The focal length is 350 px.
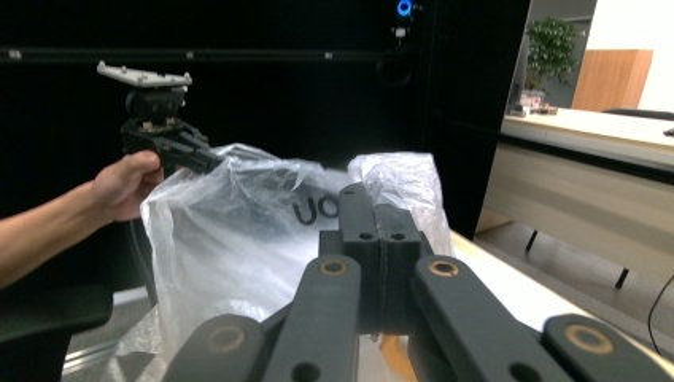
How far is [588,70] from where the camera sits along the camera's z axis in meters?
3.220

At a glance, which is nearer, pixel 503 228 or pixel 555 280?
pixel 555 280

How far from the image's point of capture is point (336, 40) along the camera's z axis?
4.768 feet

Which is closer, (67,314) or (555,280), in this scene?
(67,314)

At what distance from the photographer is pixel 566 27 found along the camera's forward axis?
3397 millimetres

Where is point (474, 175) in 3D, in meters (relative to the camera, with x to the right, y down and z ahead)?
(0.589, -0.063, 1.471)

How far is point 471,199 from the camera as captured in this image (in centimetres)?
151.2

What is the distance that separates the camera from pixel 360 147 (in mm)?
1669

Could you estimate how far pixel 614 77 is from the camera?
304.8 cm

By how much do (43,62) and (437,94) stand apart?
4.712ft

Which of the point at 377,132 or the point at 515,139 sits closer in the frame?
the point at 515,139

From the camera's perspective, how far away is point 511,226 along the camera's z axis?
2.156 metres

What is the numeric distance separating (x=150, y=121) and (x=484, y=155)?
4.337ft

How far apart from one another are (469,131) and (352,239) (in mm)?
1479

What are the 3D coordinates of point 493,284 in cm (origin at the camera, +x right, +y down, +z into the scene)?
(25.9, 15.4, 56.8)

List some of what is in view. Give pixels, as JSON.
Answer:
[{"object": "bag", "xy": [231, 231]}]

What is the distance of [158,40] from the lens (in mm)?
1162

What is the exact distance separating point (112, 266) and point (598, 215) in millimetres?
2031
